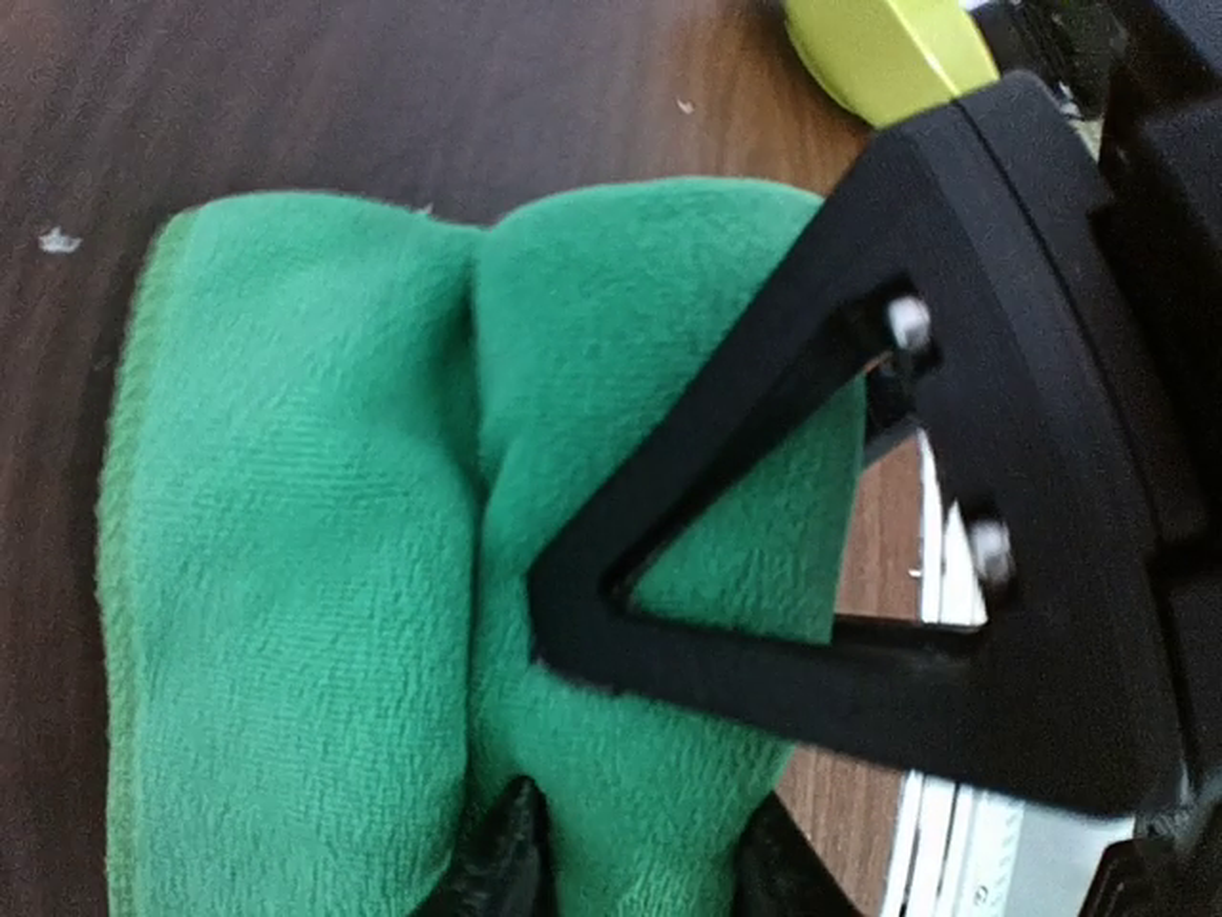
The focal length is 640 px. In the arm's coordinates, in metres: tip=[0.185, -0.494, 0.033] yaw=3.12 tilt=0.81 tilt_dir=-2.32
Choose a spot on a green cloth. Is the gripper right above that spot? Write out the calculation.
Green cloth: pixel (371, 402)
Where the gripper would land: (550, 766)
Offset right in the picture ≈ -0.040 m
Offset up in the picture ≈ 0.061 m
Picture right, in the arm's axes = (cos(yaw), sin(yaw)) = (cos(3.12), sin(3.12)) = (-1.000, 0.022)
Picture up, in the arm's axes = (-sin(yaw), cos(yaw)) = (-0.022, -1.000)
Move = offset right · picture right + offset up · picture up = -0.040 · (-1.000, 0.022) + 0.061 · (-0.022, -1.000) = (0.039, -0.062) m
Target = tip + move = (0.185, -0.494) + (0.039, -0.062) = (0.224, -0.556) m
Distance to move = √(0.039² + (-0.062)²) = 0.073 m
Lined up (within 0.02 m)? 0.073 ≥ 0.02, so no
